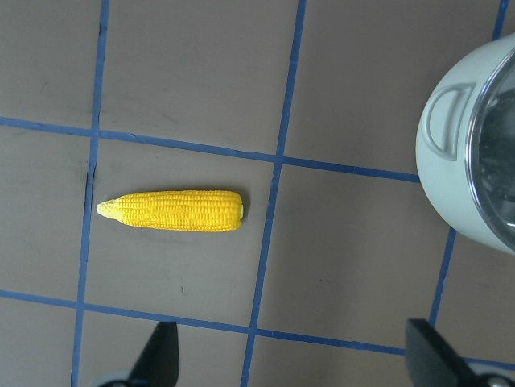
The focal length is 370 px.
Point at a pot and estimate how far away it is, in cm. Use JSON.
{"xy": [465, 136], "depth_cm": 34.4}
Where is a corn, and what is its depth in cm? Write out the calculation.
Pixel: (210, 211)
Opposite edges: (97, 211), (242, 211)
Apparent span = 242 − 97 = 145 px
Physical span ≈ 18.3 cm
Depth = focal length × physical span ÷ apparent span = 370 × 18.3 ÷ 145 = 46.7 cm
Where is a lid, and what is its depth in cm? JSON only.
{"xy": [488, 155], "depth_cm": 43.6}
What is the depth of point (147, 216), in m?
0.45
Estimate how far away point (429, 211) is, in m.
0.48
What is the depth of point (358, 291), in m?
0.50
